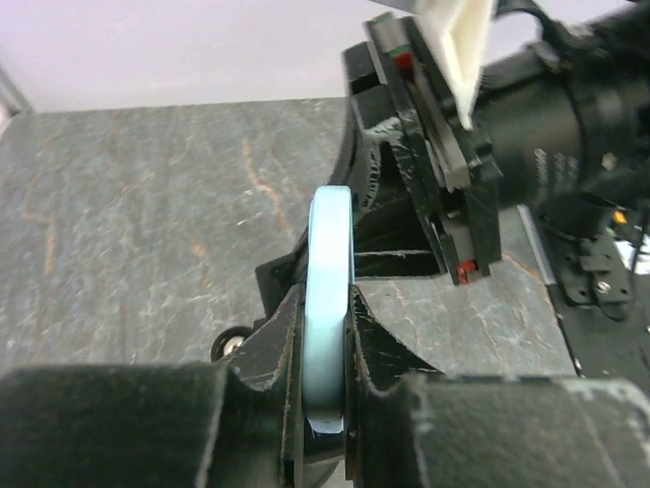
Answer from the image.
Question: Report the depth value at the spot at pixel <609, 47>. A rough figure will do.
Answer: 13 centimeters

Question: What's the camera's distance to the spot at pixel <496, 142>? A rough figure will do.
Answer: 14 centimeters

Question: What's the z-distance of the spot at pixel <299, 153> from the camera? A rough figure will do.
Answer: 53 centimeters

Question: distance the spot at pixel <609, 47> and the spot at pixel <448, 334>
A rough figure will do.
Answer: 29 centimeters

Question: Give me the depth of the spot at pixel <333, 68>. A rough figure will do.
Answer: 59 centimeters

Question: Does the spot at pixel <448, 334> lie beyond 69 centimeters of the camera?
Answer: No

